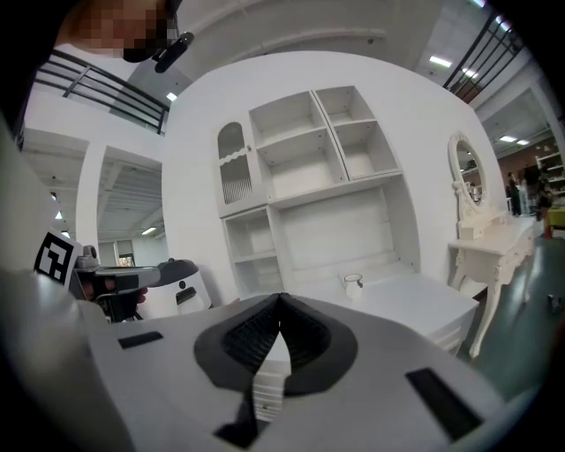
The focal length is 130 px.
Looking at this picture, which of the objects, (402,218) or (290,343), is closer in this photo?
(290,343)

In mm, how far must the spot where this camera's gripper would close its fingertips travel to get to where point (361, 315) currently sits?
69

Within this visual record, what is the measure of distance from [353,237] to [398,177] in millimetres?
429

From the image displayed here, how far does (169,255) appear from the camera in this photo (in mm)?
1234

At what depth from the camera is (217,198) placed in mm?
697

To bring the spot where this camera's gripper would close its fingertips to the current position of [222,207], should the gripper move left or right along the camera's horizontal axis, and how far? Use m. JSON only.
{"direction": "left", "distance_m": 0.313}

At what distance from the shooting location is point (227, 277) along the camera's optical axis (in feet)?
3.288

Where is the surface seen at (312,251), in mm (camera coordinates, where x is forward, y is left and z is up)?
(844, -202, -154)

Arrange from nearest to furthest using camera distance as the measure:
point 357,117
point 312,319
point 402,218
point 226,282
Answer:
point 312,319 → point 402,218 → point 357,117 → point 226,282

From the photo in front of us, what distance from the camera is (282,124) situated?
83.2 cm

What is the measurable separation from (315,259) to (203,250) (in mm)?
935

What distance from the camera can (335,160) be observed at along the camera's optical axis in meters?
0.619

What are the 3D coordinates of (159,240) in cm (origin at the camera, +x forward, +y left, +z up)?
(281.9, 327.5, -35.2)

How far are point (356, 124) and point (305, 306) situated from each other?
0.837 meters

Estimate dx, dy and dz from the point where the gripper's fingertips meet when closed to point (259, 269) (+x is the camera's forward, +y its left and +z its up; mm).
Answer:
(817, 149, -251)

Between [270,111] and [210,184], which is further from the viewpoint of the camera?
[210,184]

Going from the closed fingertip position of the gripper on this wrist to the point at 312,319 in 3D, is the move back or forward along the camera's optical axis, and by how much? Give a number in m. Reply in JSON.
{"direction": "back", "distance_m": 0.039}

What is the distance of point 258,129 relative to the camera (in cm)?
79.1

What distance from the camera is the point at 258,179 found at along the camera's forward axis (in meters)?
0.636

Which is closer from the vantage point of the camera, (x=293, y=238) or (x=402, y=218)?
(x=402, y=218)

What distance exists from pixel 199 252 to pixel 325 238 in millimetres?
1070

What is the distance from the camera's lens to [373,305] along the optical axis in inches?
15.90

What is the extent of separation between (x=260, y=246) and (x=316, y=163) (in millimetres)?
681

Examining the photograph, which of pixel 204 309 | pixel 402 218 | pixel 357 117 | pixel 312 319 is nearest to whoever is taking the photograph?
pixel 312 319

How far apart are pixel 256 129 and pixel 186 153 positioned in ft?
3.058

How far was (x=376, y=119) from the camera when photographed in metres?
0.496

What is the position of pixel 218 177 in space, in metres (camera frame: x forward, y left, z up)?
(0.697, 0.362, 0.284)
